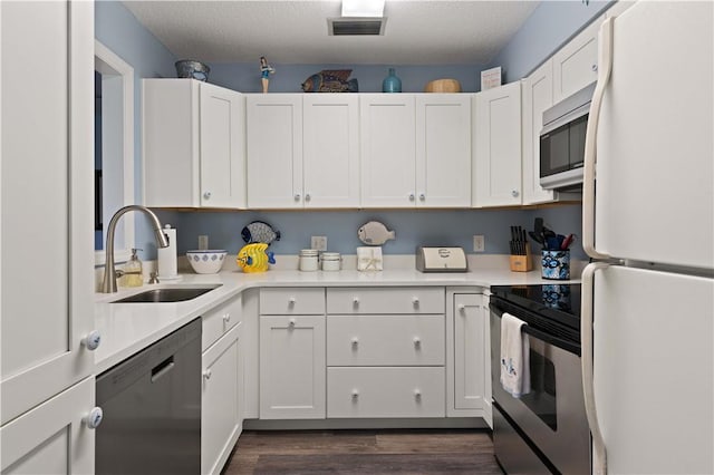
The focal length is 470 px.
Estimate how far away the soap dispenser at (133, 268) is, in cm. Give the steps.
Endpoints: (132, 249), (134, 287)
Real size ≈ 19.6 cm
Size in pixels = √((134 − 132)² + (287 − 249)²) = 38 px
Depth = focal length × real size / size in pixels = 470 × 19.6 / 38 = 242.4 cm
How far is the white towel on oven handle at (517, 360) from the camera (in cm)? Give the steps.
Endpoints: (515, 316), (514, 397)
Real size ≈ 32.2 cm
Size in pixels = √((515 − 514)² + (397 − 316)²) = 81 px
Depth = focal length × real size / size in pixels = 470 × 32.2 / 81 = 186.8 cm
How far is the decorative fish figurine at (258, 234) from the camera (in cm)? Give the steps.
Endpoints: (240, 232), (280, 234)
Real size ≈ 28.6 cm
Size in pixels = √((280 − 240)² + (234 − 232)²) = 40 px
Depth = focal length × real size / size in pixels = 470 × 28.6 / 40 = 336.1 cm
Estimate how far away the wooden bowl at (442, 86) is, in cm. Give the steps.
Endpoints: (425, 86), (460, 86)
Real size ≈ 23.9 cm
Size in pixels = 460 − 425 = 35 px
Depth = focal length × real size / size in pixels = 470 × 23.9 / 35 = 320.9 cm
